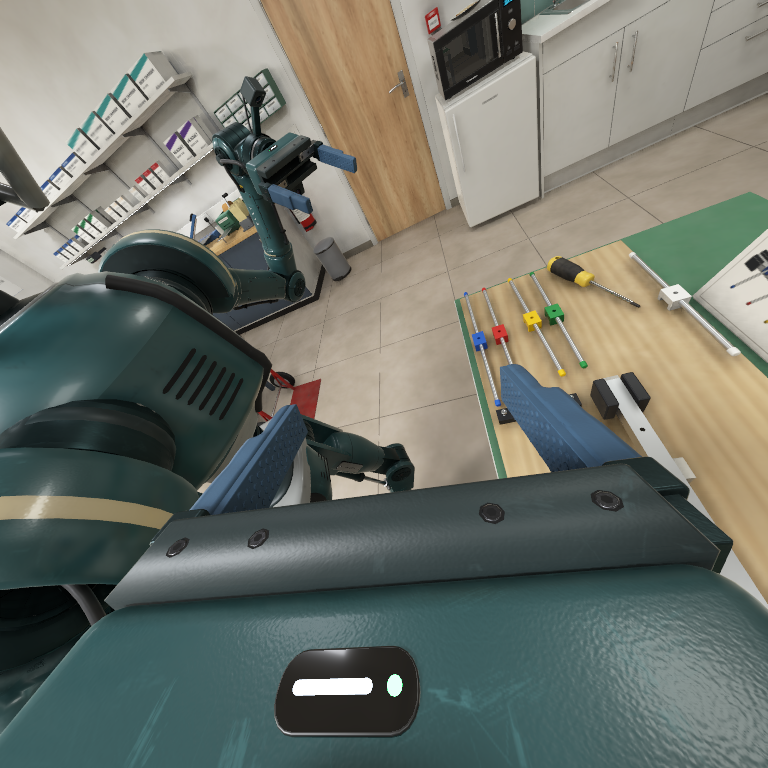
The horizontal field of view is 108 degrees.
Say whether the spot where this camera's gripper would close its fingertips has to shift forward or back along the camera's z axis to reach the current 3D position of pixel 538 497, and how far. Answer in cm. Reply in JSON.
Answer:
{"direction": "back", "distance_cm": 9.8}

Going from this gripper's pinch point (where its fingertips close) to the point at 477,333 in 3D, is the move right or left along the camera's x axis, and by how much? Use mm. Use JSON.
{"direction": "right", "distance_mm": 194}

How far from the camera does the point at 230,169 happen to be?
19.48 inches

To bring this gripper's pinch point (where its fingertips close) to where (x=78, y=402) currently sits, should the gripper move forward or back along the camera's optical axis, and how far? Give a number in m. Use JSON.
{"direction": "forward", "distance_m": 0.064}

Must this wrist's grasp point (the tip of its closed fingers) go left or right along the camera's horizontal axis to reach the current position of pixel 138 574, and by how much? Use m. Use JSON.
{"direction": "left", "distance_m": 0.060}

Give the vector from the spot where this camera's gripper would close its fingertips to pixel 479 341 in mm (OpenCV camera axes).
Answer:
(193, -99, 423)

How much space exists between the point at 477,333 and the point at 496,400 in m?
0.17

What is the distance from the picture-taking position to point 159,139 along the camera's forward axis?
2.39 meters

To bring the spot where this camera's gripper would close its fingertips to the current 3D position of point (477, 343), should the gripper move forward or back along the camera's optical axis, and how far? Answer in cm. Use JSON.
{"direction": "forward", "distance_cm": 42.2}

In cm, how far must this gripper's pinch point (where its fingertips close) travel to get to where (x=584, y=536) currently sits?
11.0

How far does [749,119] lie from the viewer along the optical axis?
174.2 cm

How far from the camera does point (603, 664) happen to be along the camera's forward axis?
33mm

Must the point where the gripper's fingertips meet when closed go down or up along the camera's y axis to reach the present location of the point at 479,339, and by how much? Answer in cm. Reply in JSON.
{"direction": "up", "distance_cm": 10.3}

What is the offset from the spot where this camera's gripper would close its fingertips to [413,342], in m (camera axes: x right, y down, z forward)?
(0.204, -0.306, 1.812)

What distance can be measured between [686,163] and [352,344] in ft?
8.24

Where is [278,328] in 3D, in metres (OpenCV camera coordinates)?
(-1.159, -0.610, 3.021)

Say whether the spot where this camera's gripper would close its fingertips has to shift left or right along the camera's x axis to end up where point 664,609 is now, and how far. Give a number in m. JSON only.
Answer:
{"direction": "right", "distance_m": 0.029}

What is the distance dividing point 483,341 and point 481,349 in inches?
0.77

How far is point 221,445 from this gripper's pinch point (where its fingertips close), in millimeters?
249

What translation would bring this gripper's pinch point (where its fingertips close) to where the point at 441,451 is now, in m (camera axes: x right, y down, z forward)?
(0.291, 0.340, 1.273)
